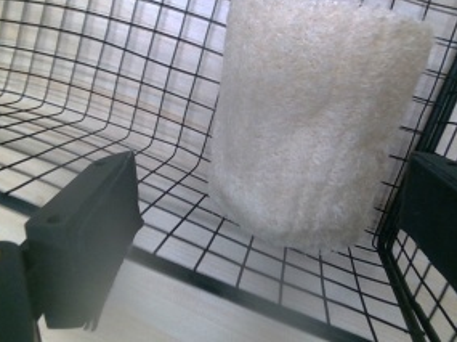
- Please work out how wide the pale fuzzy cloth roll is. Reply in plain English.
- From the image, the width of the pale fuzzy cloth roll is estimated at 2.2in.
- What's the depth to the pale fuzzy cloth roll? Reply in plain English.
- The pale fuzzy cloth roll is at a depth of 3.7in.
